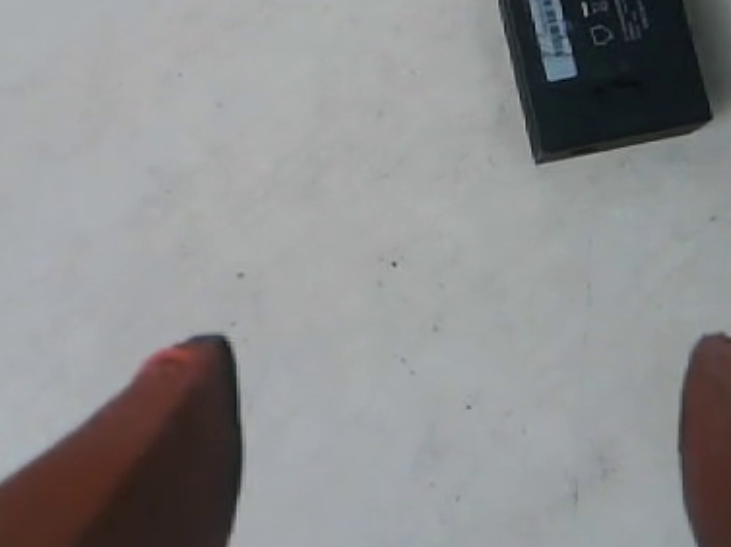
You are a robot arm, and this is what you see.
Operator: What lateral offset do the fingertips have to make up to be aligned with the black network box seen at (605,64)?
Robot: 1.7 inches right, roughly.
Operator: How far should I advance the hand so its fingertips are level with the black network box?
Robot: Roughly 6.9 inches ahead of the tips.
